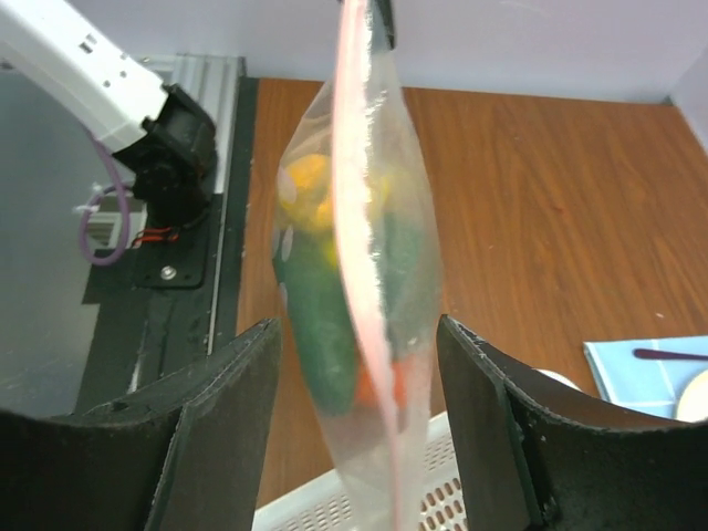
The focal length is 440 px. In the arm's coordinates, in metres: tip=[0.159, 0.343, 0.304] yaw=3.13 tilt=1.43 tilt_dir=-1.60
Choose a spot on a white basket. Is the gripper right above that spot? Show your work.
White basket: pixel (318, 506)
Going straight down, the gripper lands at: (358, 324)
Offset right in the image ≈ -0.004 m
Offset up in the image ≈ -0.044 m
Image right, in the arm's axes = (cos(yaw), sin(yaw)) = (cos(3.13), sin(3.13)) = (-1.000, 0.012)
Image up, in the arm's axes = (-sin(yaw), cos(yaw)) = (-0.012, -1.000)
Move = offset right × image right + offset up × image up = -0.004 × (-1.000, 0.012) + (-0.044) × (-0.012, -1.000) = (0.005, 0.044) m
Target = tip + move = (0.159, 0.343) + (0.005, 0.044) = (0.164, 0.387) m
Length of the move = √(0.005² + 0.044²) = 0.044 m
Lined up (within 0.02 m)? 0.044 ≥ 0.02, so no
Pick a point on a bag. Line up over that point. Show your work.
Bag: pixel (357, 268)
Going straight down, the gripper lands at: (358, 324)
Offset right in the image ≈ -0.001 m
Offset up in the image ≈ 0.017 m
Image right, in the arm's axes = (cos(yaw), sin(yaw)) = (cos(3.13), sin(3.13)) = (-1.000, 0.012)
Image up, in the arm's axes = (-sin(yaw), cos(yaw)) = (-0.012, -1.000)
Move = offset right × image right + offset up × image up = -0.001 × (-1.000, 0.012) + 0.017 × (-0.012, -1.000) = (0.001, -0.017) m
Target = tip + move = (0.159, 0.343) + (0.001, -0.017) = (0.160, 0.326) m
Length of the move = √(0.001² + (-0.017)²) = 0.017 m
Lined up to begin with (within 0.02 m)? 0.017 < 0.02, so yes
